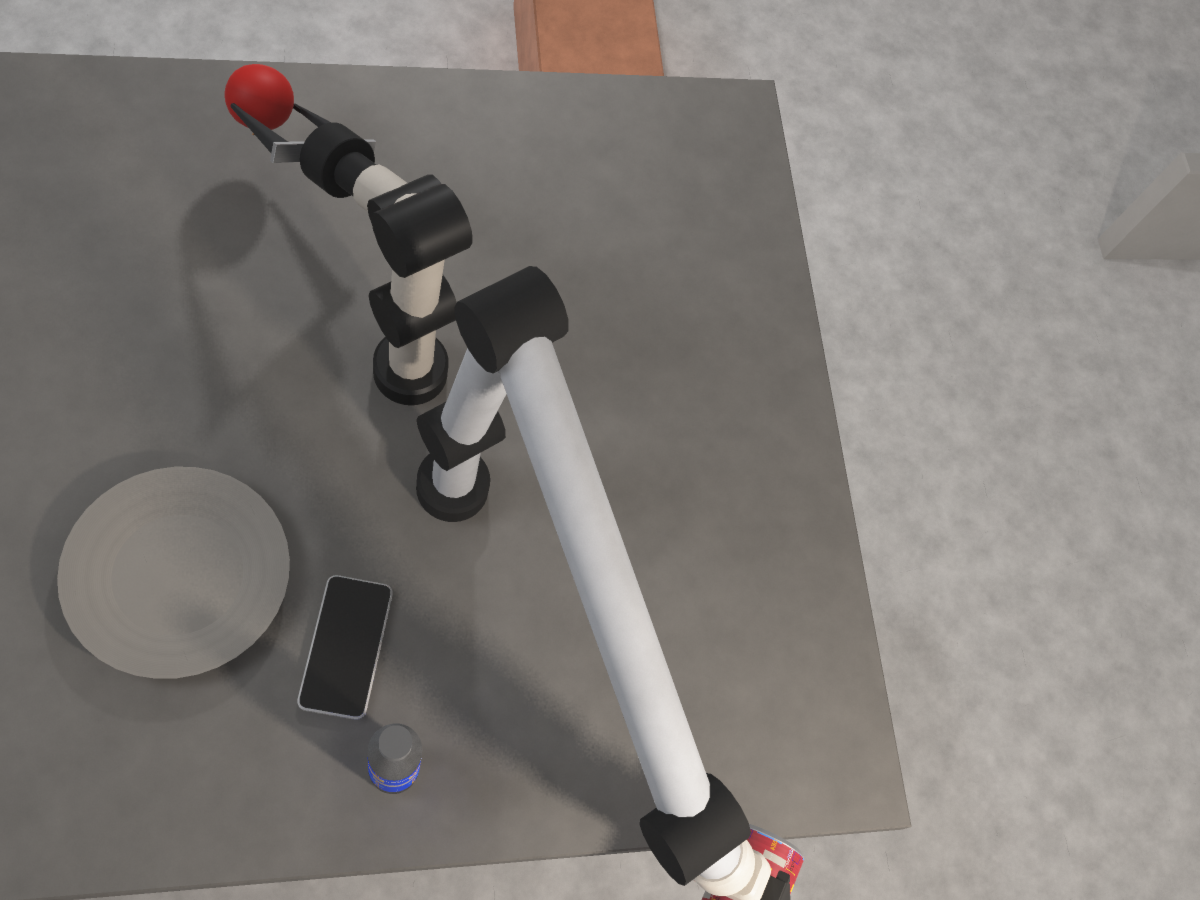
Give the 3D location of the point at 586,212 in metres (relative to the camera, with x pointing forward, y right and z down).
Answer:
(1.549, -0.017, -0.301)

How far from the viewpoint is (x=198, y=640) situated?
125.2 centimetres

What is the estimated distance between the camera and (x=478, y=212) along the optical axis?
1522mm

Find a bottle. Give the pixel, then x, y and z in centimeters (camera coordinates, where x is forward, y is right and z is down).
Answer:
(394, 758), at (110.0, -18.5, 27.8)

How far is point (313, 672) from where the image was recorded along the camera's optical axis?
49.54 inches

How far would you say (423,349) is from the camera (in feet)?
4.33

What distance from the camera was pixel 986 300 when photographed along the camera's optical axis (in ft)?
8.72

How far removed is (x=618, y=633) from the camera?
37.42 inches

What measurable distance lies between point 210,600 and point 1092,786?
5.599 feet

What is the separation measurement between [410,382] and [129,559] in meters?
0.35

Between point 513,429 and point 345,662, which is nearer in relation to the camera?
point 345,662

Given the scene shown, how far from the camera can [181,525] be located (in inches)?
51.21

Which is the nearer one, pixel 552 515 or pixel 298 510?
pixel 552 515

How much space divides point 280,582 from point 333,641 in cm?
8.3

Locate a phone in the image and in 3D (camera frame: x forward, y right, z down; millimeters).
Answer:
(345, 648), at (1273, -265, 207)

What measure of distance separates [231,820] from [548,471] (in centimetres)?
53.7

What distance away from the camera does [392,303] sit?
4.063 feet

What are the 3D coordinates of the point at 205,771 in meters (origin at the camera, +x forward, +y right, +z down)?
(1.211, -0.391, 0.319)
